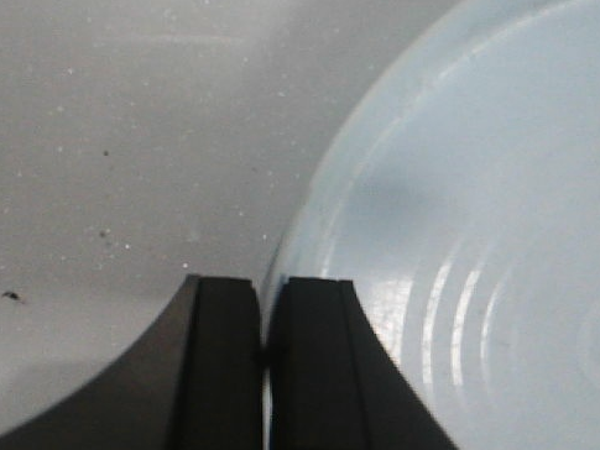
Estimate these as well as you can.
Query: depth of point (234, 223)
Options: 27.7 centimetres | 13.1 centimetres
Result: 13.1 centimetres
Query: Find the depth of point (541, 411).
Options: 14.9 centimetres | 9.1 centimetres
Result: 14.9 centimetres
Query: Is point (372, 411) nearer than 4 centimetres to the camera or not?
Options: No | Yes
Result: No
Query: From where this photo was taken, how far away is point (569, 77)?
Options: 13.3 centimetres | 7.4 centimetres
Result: 13.3 centimetres
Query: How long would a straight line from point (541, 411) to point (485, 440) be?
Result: 1.5 centimetres
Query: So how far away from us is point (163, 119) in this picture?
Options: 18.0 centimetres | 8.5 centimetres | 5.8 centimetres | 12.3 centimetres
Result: 12.3 centimetres
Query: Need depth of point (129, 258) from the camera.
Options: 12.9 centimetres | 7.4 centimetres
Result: 12.9 centimetres
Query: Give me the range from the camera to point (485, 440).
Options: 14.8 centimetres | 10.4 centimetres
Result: 14.8 centimetres
